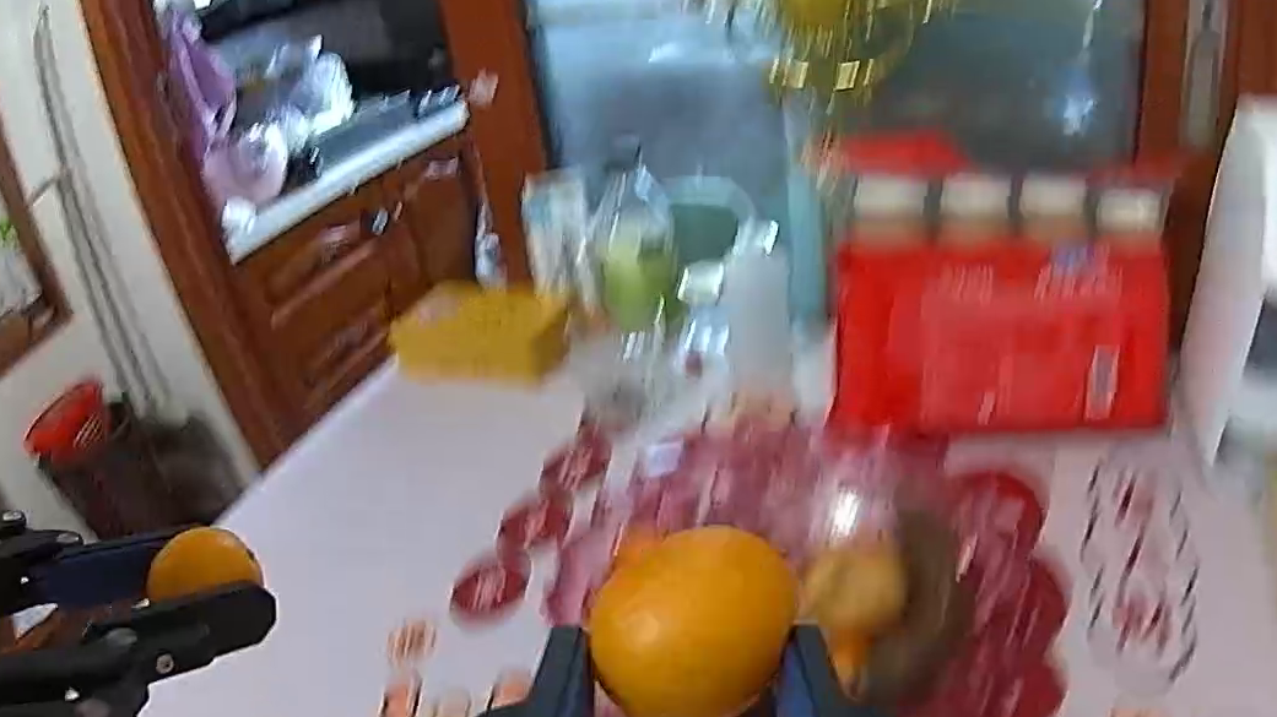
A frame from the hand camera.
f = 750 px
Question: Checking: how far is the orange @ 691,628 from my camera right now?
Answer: 4.4 in

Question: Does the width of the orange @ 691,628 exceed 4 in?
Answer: No

